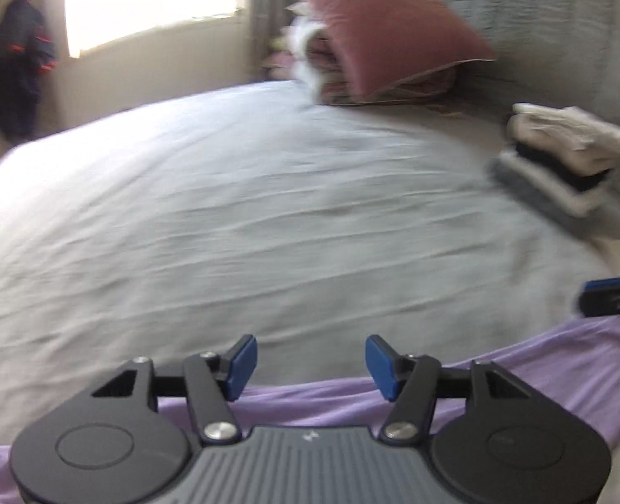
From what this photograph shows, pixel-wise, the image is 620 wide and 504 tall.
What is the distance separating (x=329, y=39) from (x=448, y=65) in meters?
0.358

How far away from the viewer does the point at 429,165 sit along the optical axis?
0.503m

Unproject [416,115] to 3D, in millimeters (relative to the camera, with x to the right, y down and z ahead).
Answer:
(299, -387, 776)

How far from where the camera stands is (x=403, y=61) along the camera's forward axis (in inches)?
26.13

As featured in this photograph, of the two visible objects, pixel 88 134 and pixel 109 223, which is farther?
pixel 88 134

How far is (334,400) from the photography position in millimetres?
192

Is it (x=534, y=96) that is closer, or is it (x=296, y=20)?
(x=534, y=96)

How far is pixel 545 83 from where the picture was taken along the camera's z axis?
56.3 centimetres

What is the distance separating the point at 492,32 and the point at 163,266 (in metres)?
1.150

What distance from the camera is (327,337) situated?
237mm

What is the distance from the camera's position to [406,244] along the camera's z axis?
331 mm

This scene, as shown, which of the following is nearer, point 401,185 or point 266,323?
point 266,323

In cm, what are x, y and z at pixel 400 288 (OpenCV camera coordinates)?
(8.4, 3.3, 27.7)

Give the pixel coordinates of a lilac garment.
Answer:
[520,374]

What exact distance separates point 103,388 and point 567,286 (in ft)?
1.367

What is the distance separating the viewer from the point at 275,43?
1.839 metres

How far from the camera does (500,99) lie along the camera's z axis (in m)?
0.742

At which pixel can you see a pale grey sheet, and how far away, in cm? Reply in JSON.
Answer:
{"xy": [252, 208], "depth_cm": 39.5}

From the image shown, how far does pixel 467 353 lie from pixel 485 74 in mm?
967
